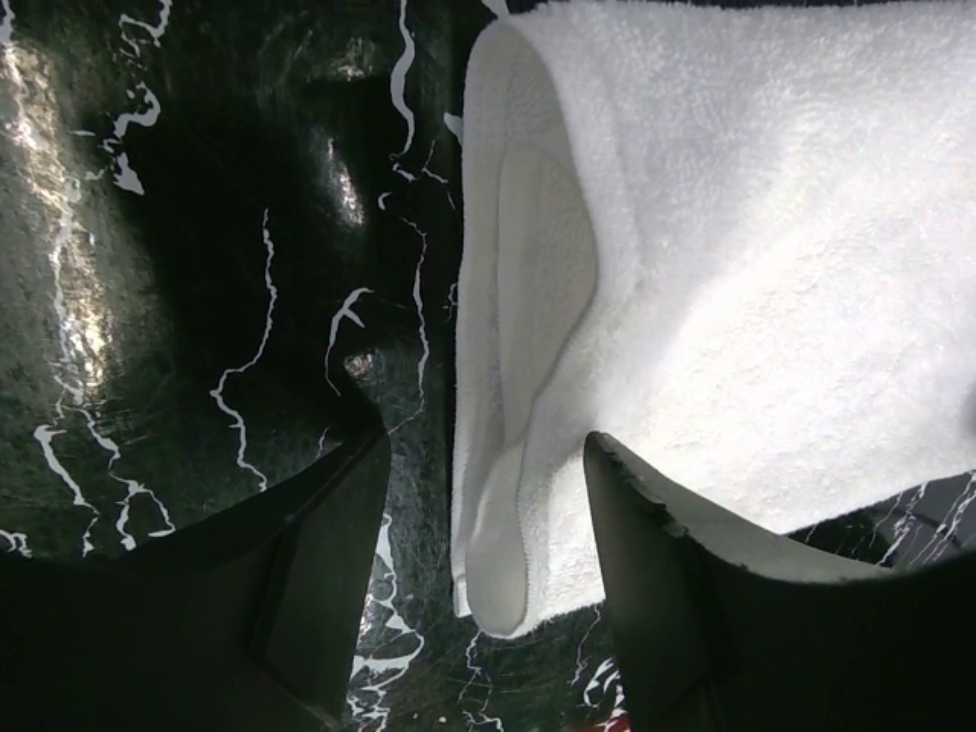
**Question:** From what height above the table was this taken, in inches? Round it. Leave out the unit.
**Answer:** 5

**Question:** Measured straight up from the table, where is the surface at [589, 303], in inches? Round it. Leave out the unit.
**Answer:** 1

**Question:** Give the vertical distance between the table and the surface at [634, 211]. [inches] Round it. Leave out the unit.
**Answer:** 1

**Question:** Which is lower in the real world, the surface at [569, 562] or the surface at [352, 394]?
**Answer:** surface at [352, 394]

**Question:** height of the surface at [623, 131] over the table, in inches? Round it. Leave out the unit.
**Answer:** 1

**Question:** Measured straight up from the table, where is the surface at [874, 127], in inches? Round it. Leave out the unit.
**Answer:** 1

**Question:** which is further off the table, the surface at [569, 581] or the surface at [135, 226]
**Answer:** surface at [569, 581]

